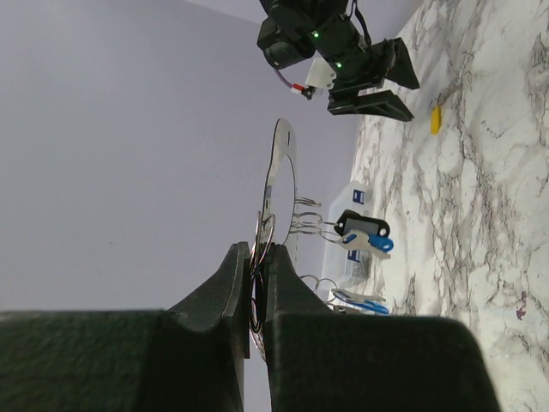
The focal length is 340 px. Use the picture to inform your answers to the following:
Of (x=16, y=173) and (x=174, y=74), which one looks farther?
(x=174, y=74)

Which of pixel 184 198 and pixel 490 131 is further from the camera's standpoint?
pixel 184 198

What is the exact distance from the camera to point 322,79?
54.1 centimetres

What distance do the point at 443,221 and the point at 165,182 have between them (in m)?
0.562

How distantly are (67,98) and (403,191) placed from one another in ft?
2.373

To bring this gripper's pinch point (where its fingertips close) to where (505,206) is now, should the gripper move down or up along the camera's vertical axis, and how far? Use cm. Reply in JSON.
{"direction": "up", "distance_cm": 2.3}

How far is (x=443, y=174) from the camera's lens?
0.454m

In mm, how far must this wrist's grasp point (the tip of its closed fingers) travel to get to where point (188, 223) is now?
620

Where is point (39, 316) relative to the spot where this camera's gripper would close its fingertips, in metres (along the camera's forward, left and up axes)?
(-0.116, 0.017, 0.008)

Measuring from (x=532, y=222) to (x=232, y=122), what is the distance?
641 mm

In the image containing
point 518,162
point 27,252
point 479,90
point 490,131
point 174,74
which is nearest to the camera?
point 518,162

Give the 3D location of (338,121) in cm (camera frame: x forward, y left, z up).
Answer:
(86.3, -15.7, 22.8)

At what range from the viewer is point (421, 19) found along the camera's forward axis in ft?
2.159

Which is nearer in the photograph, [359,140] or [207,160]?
[207,160]

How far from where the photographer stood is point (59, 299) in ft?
2.179

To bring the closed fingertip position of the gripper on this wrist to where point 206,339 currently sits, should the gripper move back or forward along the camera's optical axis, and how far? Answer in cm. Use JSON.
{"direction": "back", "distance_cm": 10.6}

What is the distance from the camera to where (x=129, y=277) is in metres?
0.697

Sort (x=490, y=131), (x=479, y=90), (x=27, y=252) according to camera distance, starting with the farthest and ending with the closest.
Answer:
(x=27, y=252) → (x=479, y=90) → (x=490, y=131)

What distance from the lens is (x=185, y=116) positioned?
0.778 meters

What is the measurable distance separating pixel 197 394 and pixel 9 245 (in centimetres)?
80.2

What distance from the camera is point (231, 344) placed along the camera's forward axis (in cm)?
6.2

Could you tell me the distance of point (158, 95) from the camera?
77.2 cm

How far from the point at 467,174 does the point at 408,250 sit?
0.138 m

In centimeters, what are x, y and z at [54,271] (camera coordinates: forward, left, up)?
(67.0, 44.9, -12.4)

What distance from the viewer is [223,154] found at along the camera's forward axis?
2.566ft

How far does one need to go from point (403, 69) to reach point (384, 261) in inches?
11.85

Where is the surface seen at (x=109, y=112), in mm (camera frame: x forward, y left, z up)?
(742, 374, 216)
